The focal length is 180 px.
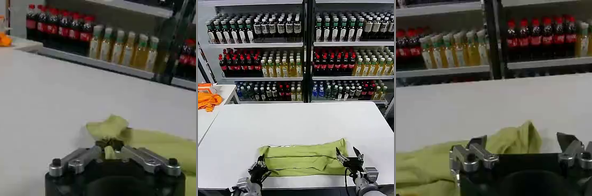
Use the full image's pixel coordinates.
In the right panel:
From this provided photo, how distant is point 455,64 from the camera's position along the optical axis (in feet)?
3.915

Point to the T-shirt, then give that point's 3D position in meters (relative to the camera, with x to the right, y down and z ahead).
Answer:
[426,159], at (-0.108, 0.099, 0.299)

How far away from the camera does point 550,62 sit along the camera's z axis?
1061 millimetres

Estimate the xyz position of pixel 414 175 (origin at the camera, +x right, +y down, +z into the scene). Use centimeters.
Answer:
(-11.7, 11.5, 27.6)

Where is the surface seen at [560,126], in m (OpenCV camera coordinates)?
(0.134, 0.057, 0.338)

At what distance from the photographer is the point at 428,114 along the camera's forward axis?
47.2 cm

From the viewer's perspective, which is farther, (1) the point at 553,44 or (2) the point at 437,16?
(2) the point at 437,16

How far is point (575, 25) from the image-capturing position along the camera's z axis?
3.415 ft

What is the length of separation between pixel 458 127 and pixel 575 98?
11.85 inches

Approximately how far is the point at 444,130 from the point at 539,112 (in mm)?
212

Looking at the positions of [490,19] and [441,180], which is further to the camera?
[490,19]

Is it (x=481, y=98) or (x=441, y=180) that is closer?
(x=441, y=180)

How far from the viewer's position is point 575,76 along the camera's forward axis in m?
0.576

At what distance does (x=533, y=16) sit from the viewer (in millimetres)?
1257

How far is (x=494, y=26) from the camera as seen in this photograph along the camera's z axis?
0.967 metres

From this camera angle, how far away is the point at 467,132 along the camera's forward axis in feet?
1.217

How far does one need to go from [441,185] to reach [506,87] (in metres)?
0.373

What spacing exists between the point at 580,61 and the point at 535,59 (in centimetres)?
27.7
